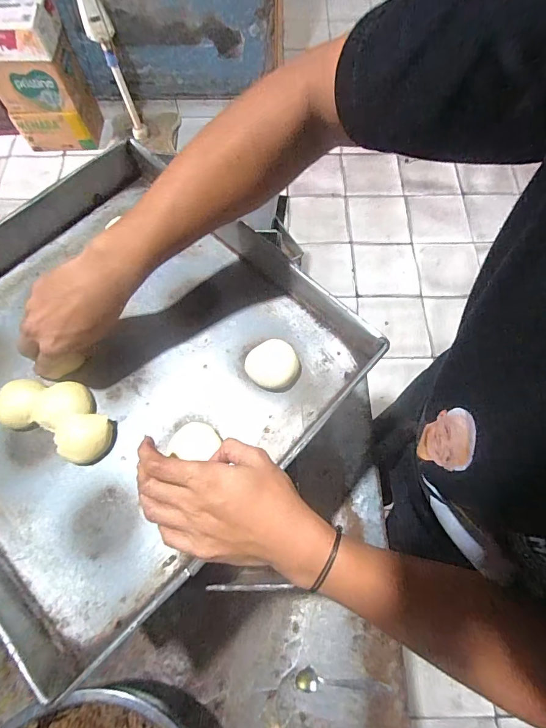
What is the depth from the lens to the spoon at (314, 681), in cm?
58.1
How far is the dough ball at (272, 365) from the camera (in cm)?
44.2
